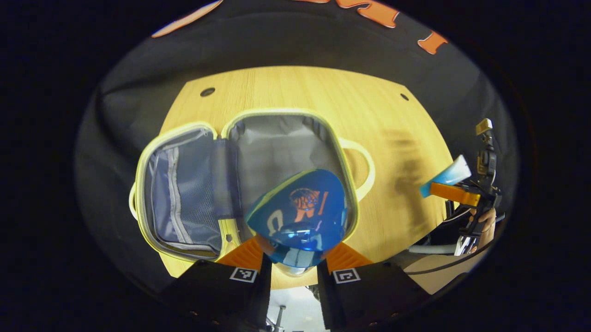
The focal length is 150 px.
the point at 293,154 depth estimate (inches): 12
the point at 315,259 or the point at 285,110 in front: point at 315,259
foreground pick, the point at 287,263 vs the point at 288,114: point at 287,263
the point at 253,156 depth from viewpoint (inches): 12
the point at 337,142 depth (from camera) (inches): 11
